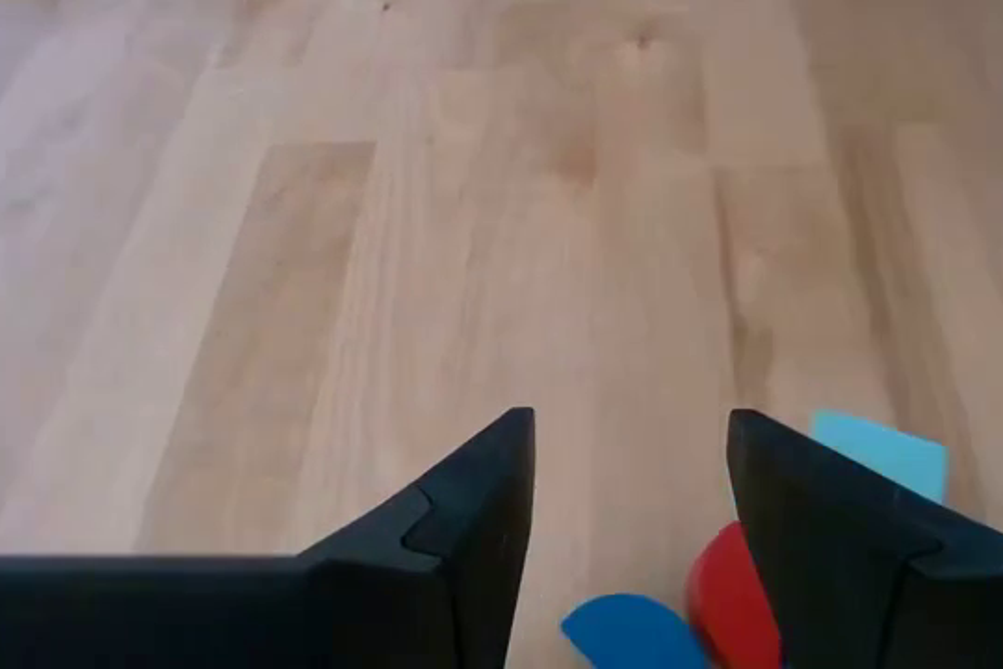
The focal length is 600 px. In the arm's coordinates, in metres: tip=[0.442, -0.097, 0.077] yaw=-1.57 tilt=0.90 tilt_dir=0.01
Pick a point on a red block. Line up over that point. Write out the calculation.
Red block: at (736, 593)
Where the gripper would land: (614, 544)
Gap right in the image ≈ 0.027 m
Gap up in the image ≈ -0.018 m
Image right, in the arm's axes = (cos(yaw), sin(yaw)) = (cos(-1.57), sin(-1.57)) = (0.001, -1.000)
Image up, in the arm's axes = (-sin(yaw), cos(yaw)) = (1.000, 0.001)
Move = gap right × image right + gap up × image up = 0.027 × (0.001, -1.000) + (-0.018) × (1.000, 0.001) = (-0.018, -0.027) m
Target = tip + move = (0.442, -0.097) + (-0.018, -0.027) = (0.424, -0.124) m
Length of the move = √((-0.018)² + (-0.027)²) = 0.032 m
Lined up already (within 0.02 m)? 0.032 ≥ 0.02, so no
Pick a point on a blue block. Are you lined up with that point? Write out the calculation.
Blue block: at (625, 630)
Where the gripper would land: (614, 544)
Gap right in the image ≈ 0.001 m
Gap up in the image ≈ -0.026 m
Image right, in the arm's axes = (cos(yaw), sin(yaw)) = (cos(-1.57), sin(-1.57)) = (0.001, -1.000)
Image up, in the arm's axes = (-sin(yaw), cos(yaw)) = (1.000, 0.001)
Move = gap right × image right + gap up × image up = 0.001 × (0.001, -1.000) + (-0.026) × (1.000, 0.001) = (-0.026, -0.001) m
Target = tip + move = (0.442, -0.097) + (-0.026, -0.001) = (0.416, -0.098) m
Length of the move = √((-0.026)² + (-0.001)²) = 0.026 m
Lined up (within 0.02 m)? 0.026 ≥ 0.02, so no
